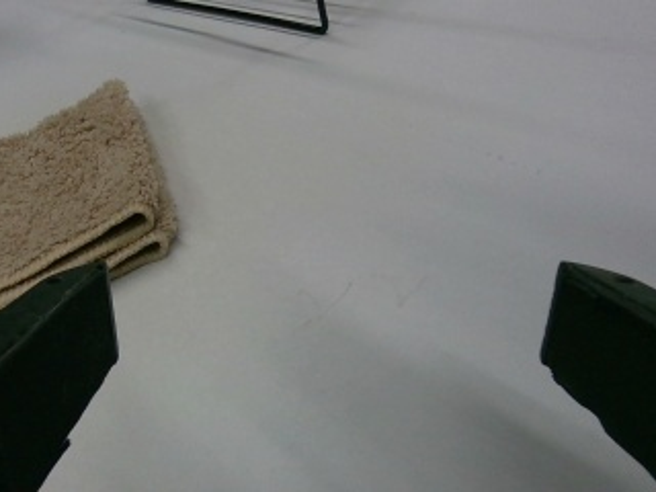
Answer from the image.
Q1. What is the depth value of pixel x=218, y=314?
A1. 159 millimetres

Q2. Distance of pixel x=247, y=128 from the lens?
A2. 226 millimetres

Q3. Looking at this photo, is pixel x=597, y=216 farther from the camera than pixel x=17, y=232? Answer yes or no.
A3. no

Q4. Find the depth of pixel x=611, y=359.
A4. 79 millimetres

Q5. I'm trying to figure out if pixel x=577, y=228 or pixel x=370, y=394 is closer to the camera. Which?
A5. pixel x=370, y=394

